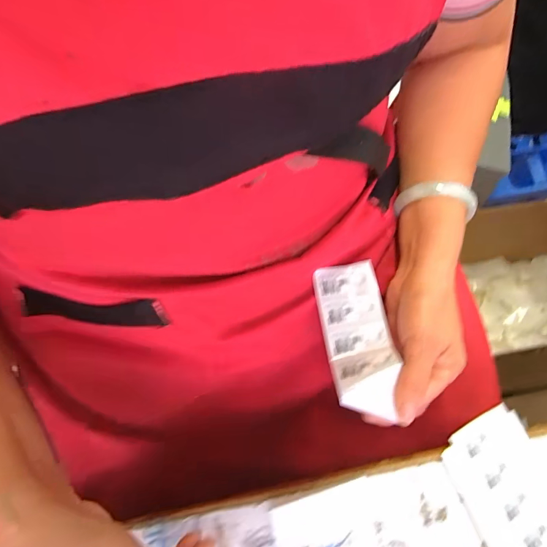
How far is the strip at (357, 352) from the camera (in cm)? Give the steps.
Endpoints: (342, 265), (381, 422)
True size ≈ 13.1 cm
Apparent size = √((381 − 342)² + (422 − 265)²) = 162 px
Focal length ≈ 360 px
Distance from the camera = focal length × true size / apparent size = 360 × 13.1 / 162 = 29.1 cm
